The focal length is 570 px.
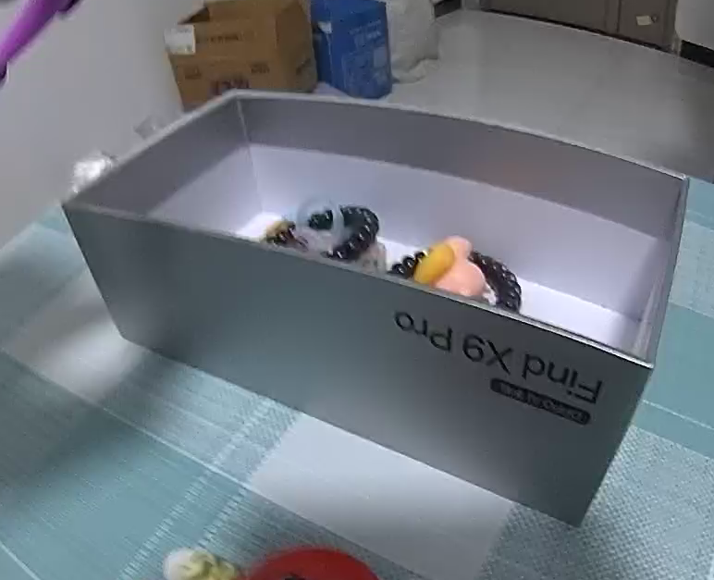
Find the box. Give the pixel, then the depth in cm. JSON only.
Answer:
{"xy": [340, 361], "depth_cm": 14.7}

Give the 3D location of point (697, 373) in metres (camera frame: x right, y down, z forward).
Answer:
(0.120, 0.022, 0.175)

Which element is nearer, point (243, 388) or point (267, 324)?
point (267, 324)

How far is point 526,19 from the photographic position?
2.229m

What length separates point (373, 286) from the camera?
0.408 feet

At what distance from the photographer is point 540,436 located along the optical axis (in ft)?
0.404

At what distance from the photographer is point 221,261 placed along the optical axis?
5.81 inches

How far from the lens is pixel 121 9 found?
102.3cm

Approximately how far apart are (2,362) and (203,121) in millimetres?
131

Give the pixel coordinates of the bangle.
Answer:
(17, 28)

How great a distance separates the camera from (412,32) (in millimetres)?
1515

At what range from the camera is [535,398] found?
0.118 meters

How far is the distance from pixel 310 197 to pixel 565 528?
6.73 inches

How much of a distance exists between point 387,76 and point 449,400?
145.7 cm

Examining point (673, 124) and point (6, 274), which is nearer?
point (6, 274)

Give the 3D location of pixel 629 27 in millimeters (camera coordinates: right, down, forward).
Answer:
(1102, -1190, 2045)

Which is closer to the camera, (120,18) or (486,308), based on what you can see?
(486,308)

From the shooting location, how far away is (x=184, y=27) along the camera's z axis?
1.047 meters

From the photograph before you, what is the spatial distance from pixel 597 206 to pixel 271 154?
137 mm
